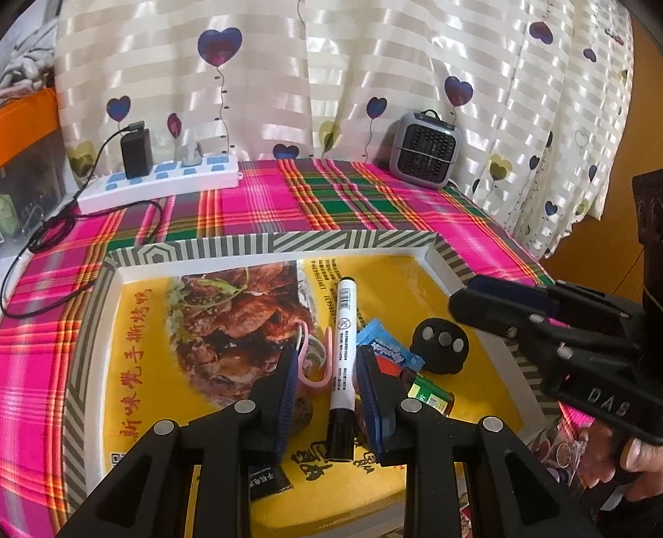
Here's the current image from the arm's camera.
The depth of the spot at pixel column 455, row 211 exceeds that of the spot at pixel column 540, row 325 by 33.7 centimetres.
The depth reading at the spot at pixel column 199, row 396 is 14.0 centimetres.
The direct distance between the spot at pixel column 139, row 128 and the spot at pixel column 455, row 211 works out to 51.5 centimetres.
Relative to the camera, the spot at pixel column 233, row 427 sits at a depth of 6.4 centimetres.
